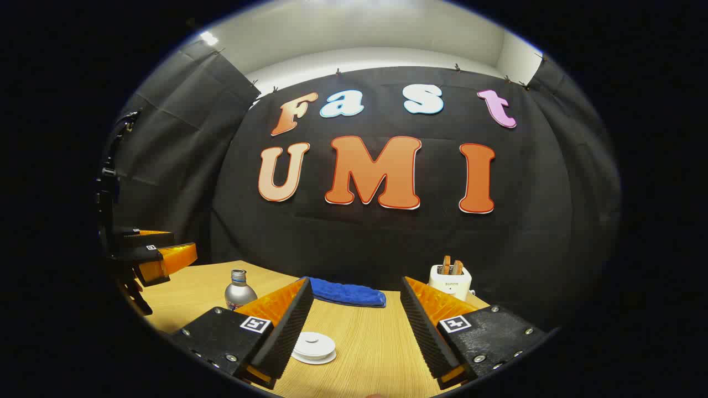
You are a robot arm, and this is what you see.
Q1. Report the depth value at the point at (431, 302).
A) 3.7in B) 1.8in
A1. A) 3.7in

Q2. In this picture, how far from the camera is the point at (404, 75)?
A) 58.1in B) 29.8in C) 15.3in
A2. B) 29.8in

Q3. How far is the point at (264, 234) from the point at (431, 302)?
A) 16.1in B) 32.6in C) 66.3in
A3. B) 32.6in

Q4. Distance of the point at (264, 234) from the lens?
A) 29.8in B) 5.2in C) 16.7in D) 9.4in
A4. A) 29.8in

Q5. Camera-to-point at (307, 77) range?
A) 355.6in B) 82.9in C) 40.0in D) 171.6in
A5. C) 40.0in

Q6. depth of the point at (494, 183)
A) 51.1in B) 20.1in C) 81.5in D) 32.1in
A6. B) 20.1in

